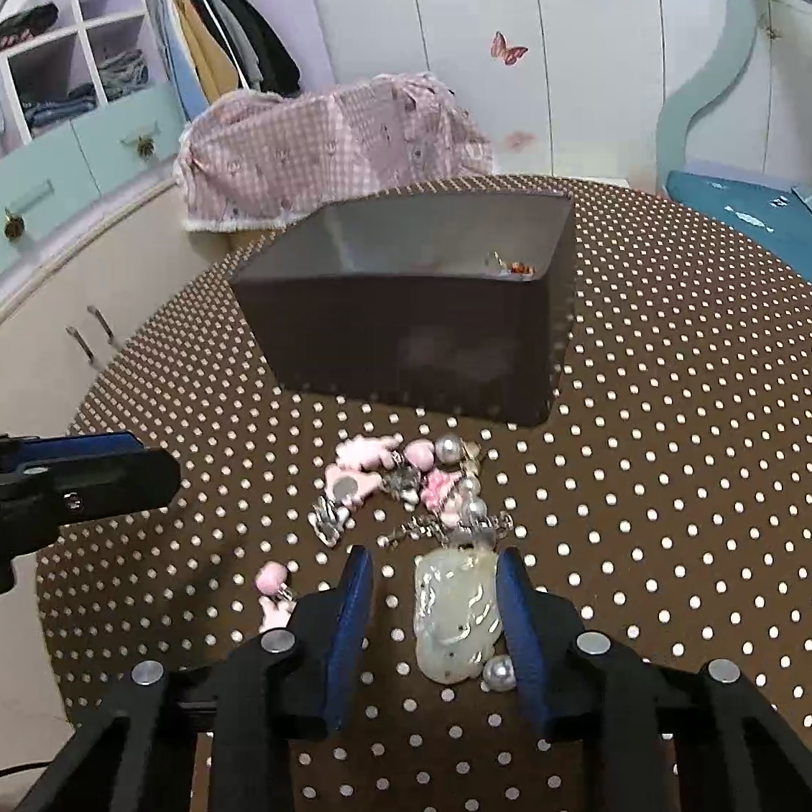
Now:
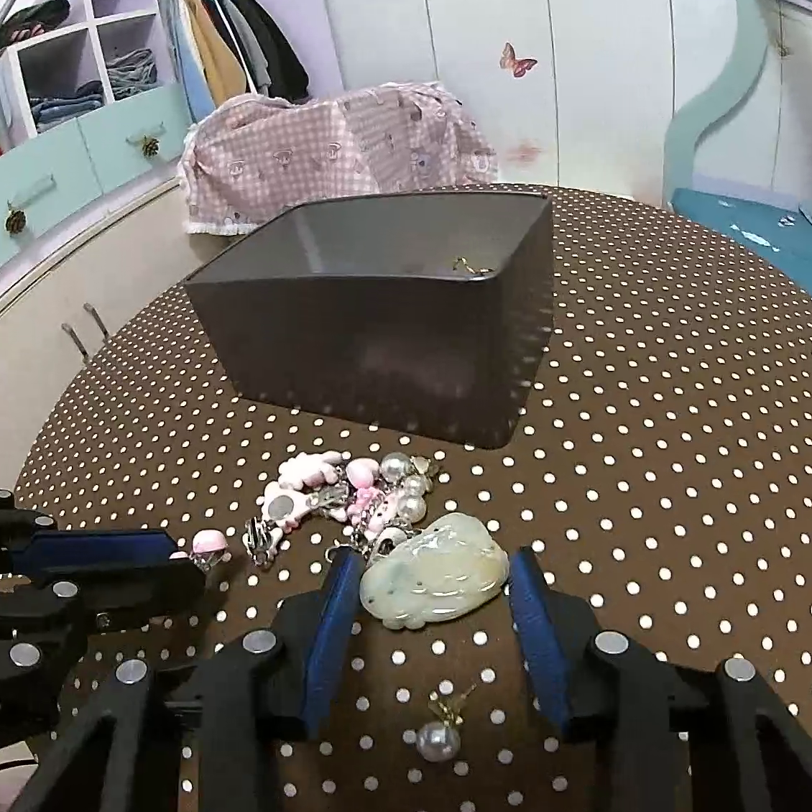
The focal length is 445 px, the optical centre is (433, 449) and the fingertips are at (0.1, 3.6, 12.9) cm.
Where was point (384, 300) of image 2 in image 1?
[434, 297]
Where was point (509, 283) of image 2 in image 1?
[551, 282]
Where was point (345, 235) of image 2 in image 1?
[376, 233]
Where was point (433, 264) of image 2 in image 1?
[468, 261]
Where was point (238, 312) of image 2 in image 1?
[283, 309]
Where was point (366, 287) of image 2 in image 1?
[416, 285]
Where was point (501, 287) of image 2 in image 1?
[546, 287]
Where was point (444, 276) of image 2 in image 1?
[488, 275]
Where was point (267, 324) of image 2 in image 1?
[312, 319]
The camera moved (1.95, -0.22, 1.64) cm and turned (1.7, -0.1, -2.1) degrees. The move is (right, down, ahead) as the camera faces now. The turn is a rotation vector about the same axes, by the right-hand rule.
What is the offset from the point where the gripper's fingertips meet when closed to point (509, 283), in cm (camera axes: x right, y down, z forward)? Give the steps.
Same point in image 1: (551, 282)
Lens distortion: too large to triangulate
Depth ≈ 12.5 cm
Right of the camera ≈ 2.3 cm
Down from the camera ≈ -5.0 cm
Offset = (right, down, depth) − fingertips = (2.3, -5.0, 12.5) − (0.1, 3.6, 12.9) = (2.2, -8.6, -0.4) cm
Between the fingers? no
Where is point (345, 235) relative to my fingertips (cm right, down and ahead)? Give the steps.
Same point in image 1: (376, 233)
Lens distortion: too large to triangulate
Depth ≈ 16.2 cm
Right of the camera ≈ -3.5 cm
Down from the camera ≈ -8.6 cm
Offset = (right, down, depth) − fingertips = (-3.5, -8.6, 16.2) − (0.1, 3.6, 12.9) = (-3.6, -12.2, 3.3) cm
Between the fingers? no
